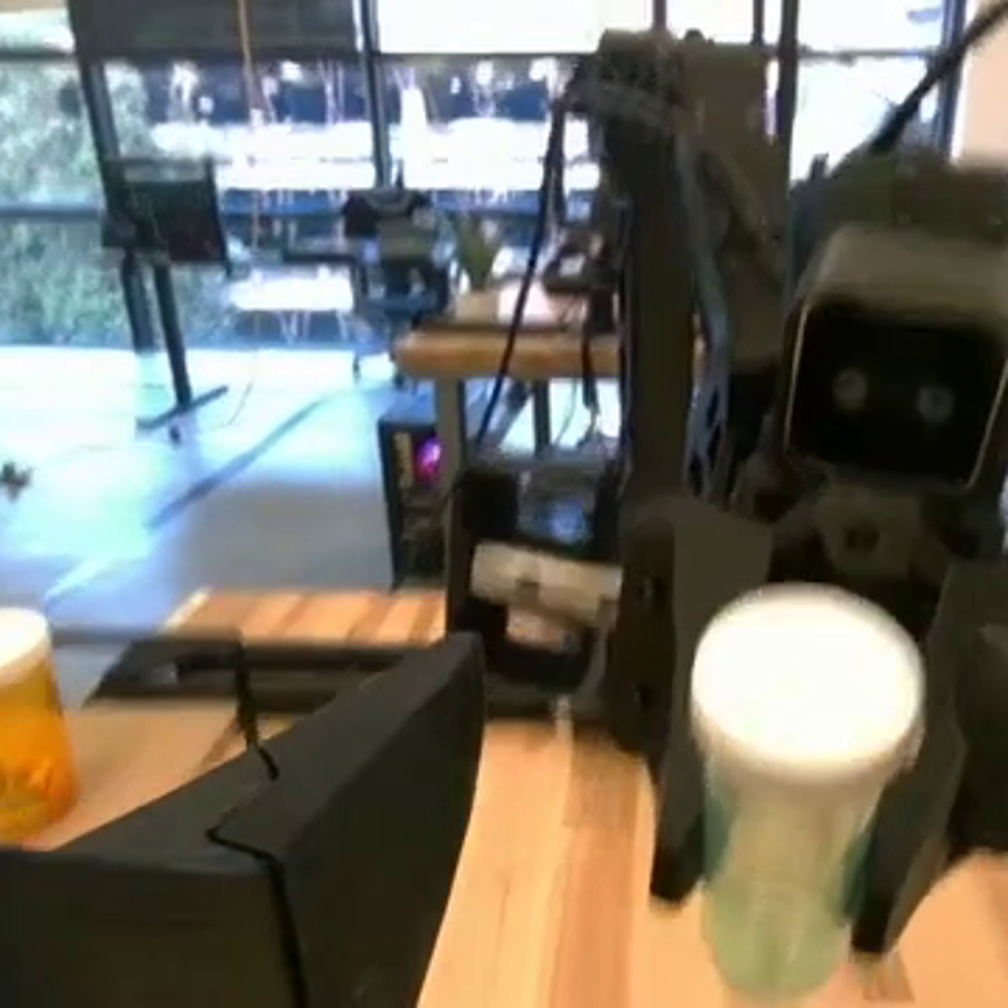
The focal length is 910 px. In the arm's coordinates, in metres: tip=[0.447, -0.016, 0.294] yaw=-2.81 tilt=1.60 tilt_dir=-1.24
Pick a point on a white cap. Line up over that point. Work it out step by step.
White cap: at (810, 670)
Where the gripper would land: (720, 670)
Error right in the picture: about 0.010 m
Error up in the picture: about -0.004 m
Picture right, in the arm's axes = (cos(yaw), sin(yaw)) = (cos(-2.81), sin(-2.81)) = (-0.946, -0.326)
Picture up, in the arm's axes = (-sin(yaw), cos(yaw)) = (0.326, -0.946)
Move = error right * picture right + error up * picture up = 0.010 * (-0.946, -0.326) + (-0.004) * (0.326, -0.946) = (-0.011, 0.001) m
Goal = tip + move = (0.447, -0.016) + (-0.011, 0.001) = (0.436, -0.015) m
Length of the move = sqrt((-0.011)^2 + 0.001^2) = 0.011 m
Already lined up (within 0.02 m)? 0.011 < 0.02, so yes
